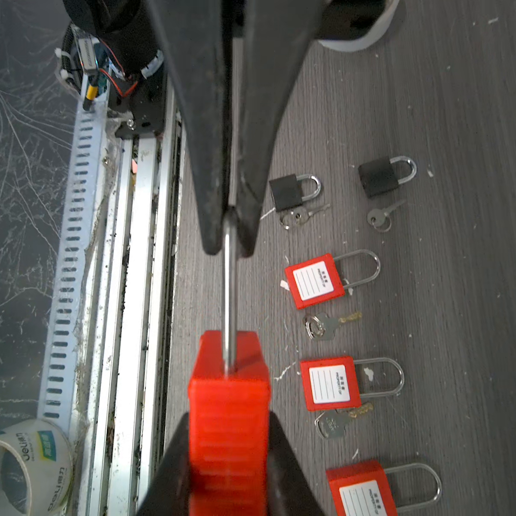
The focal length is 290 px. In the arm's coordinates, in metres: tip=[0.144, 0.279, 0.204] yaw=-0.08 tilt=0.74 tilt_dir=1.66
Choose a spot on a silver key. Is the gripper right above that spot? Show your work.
Silver key: pixel (293, 217)
Spot straight below the gripper: (224, 425)
Error right in the picture ≈ 0.043 m
Error up in the picture ≈ 0.141 m
Picture right, in the arm's axes = (cos(yaw), sin(yaw)) = (cos(-0.08), sin(-0.08)) = (0.997, -0.080)
Picture up, in the arm's axes = (-sin(yaw), cos(yaw)) = (0.080, 0.997)
Move = error right · picture right + error up · picture up = 0.043 · (0.997, -0.080) + 0.141 · (0.080, 0.997) = (0.054, 0.137) m
New position = tip + move = (0.144, 0.279) + (0.054, 0.137) = (0.198, 0.416) m
Distance to move = √(0.054² + 0.137²) = 0.147 m
Lined up (within 0.02 m)? 0.147 ≥ 0.02, so no
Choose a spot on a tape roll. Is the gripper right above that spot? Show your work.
Tape roll: pixel (35, 441)
Spot straight below the gripper: (224, 425)
Error right in the picture ≈ -0.201 m
Error up in the picture ≈ -0.057 m
Picture right, in the arm's axes = (cos(yaw), sin(yaw)) = (cos(-0.08), sin(-0.08)) = (0.997, -0.080)
Picture up, in the arm's axes = (-sin(yaw), cos(yaw)) = (0.080, 0.997)
Move = error right · picture right + error up · picture up = -0.201 · (0.997, -0.080) + (-0.057) · (0.080, 0.997) = (-0.205, -0.041) m
New position = tip + move = (0.144, 0.279) + (-0.205, -0.041) = (-0.061, 0.238) m
Distance to move = √((-0.205)² + (-0.041)²) = 0.209 m
Lined up (within 0.02 m)? 0.209 ≥ 0.02, so no
